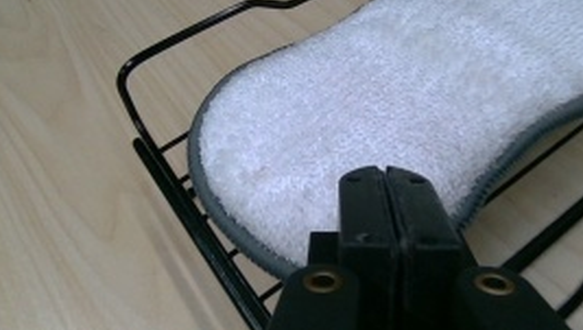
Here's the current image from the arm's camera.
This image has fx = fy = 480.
### which is deeper the rack at pixel (x=158, y=165) or the sponge at pixel (x=418, y=99)
The rack

### Estimate the distance from the camera to the spot at (x=206, y=14). Answer in meters. Roughly is fine.
Roughly 0.27m

### Which one is less deep in the scene, the spot at (x=566, y=165) or the spot at (x=352, y=243)?
The spot at (x=352, y=243)

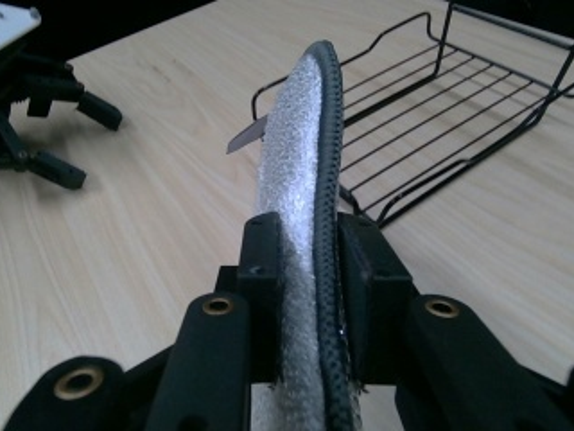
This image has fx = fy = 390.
### which is deeper the spot at (x=278, y=128) or the spot at (x=300, y=227)
The spot at (x=278, y=128)

### Estimate the distance from the camera to the spot at (x=131, y=121). Answer in meters. Roughly is fine.
Roughly 0.39m

### Which one is less deep in the scene, the spot at (x=162, y=67) or the spot at (x=497, y=263)?
The spot at (x=497, y=263)

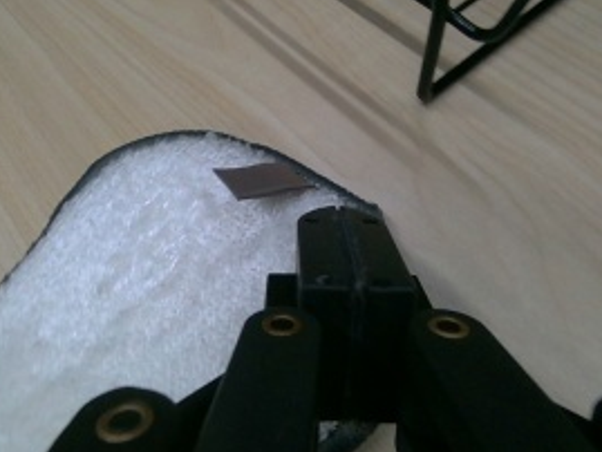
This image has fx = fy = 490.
### Estimate the distance from the camera to the spot at (x=72, y=401). Answer in meters. Roughly is fine.
Roughly 0.10m

### Which one is less deep in the scene, the spot at (x=126, y=316) or the small grey tag at pixel (x=262, y=180)?
The spot at (x=126, y=316)

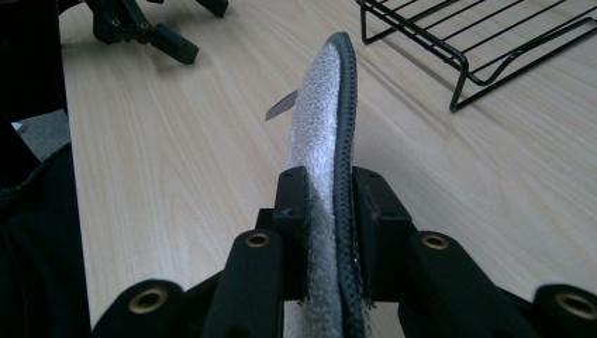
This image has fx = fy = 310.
### Estimate the distance from the camera to the spot at (x=314, y=16). Answer in meters. Roughly is fine.
Roughly 0.31m

### Which one is less deep in the scene, the grey fleecy insole at pixel (x=324, y=120) or the spot at (x=306, y=238)?
The spot at (x=306, y=238)

